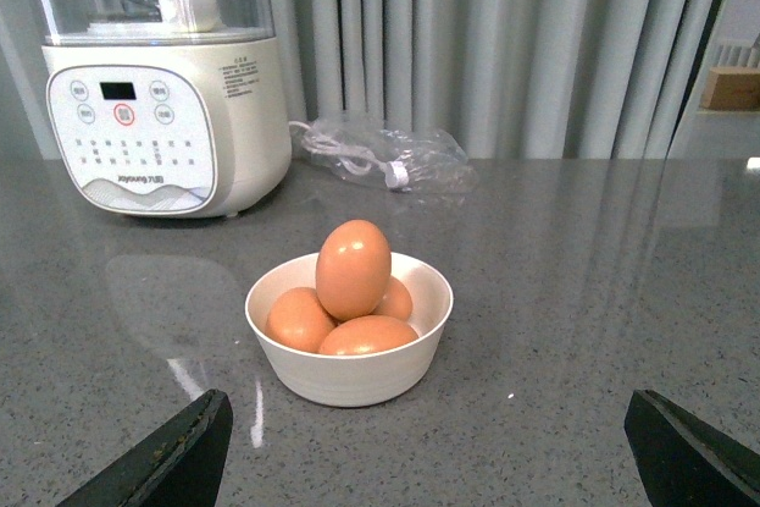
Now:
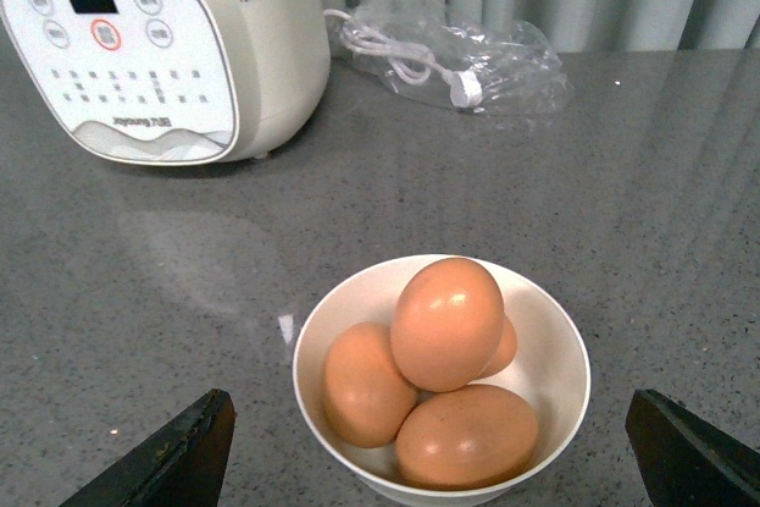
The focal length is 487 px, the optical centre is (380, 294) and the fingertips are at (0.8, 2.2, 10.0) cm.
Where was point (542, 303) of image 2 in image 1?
[428, 274]
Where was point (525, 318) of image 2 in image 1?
[418, 287]
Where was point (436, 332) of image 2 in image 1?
[342, 266]
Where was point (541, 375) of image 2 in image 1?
[429, 326]
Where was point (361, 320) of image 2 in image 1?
[298, 286]
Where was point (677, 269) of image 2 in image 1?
[543, 279]
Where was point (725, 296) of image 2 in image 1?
[575, 293]
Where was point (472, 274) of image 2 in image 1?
[367, 231]
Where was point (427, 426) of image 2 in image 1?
[338, 332]
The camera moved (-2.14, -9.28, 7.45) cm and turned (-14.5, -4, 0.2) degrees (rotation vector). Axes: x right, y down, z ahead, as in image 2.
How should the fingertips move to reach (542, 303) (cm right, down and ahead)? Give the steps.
Same point in image 1: (428, 274)
Lens distortion: small
With the camera's turn undone = (428, 274) rotated by (14.5, 4, -0.2) degrees = (465, 145)
Shift in y = 145 - 303 = -158 px
Pixels from centre = 145 - 294 = -149 px
Depth = (focal length * move down - pixels from centre * move ahead) / shift = (487 * (-9.28) - (-149) * 7.45) / (-158) = (-4519.36 - (-1110.05)) / (-158) = -3409.31 / (-158) = 21.6 cm
Right of the camera = (x - centre x) * depth / focal length = (542 - 380) * 21.6 / 487 = 7.2 cm
Down from the camera = (y - centre y) * depth / focal length = (303 - 294) * 21.6 / 487 = 0.4 cm
Offset = (right, down, depth) - fingertips = (7.2, 0.4, 21.6) - (0.8, 2.2, 10.0) = (6.4, -1.8, 11.6) cm
Would closing now pinch that exact spot? no
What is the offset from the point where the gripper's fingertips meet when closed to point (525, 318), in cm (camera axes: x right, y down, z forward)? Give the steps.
Same point in image 1: (418, 287)
Lens distortion: small
With the camera's turn undone = (418, 287) rotated by (14.5, 4, -0.2) degrees = (454, 160)
Shift in y = 160 - 318 = -158 px
Pixels from centre = 160 - 294 = -134 px
Depth = (focal length * move down - pixels from centre * move ahead) / shift = (487 * (-9.28) - (-134) * 7.45) / (-158) = (-4519.36 - (-998.3)) / (-158) = -3521.06 / (-158) = 22.3 cm
Right of the camera = (x - centre x) * depth / focal length = (525 - 380) * 22.3 / 487 = 6.6 cm
Down from the camera = (y - centre y) * depth / focal length = (318 - 294) * 22.3 / 487 = 1.1 cm
Offset = (right, down, depth) - fingertips = (6.6, 1.1, 22.3) - (0.8, 2.2, 10.0) = (5.8, -1.1, 12.3) cm
Would closing now pinch that exact spot? no
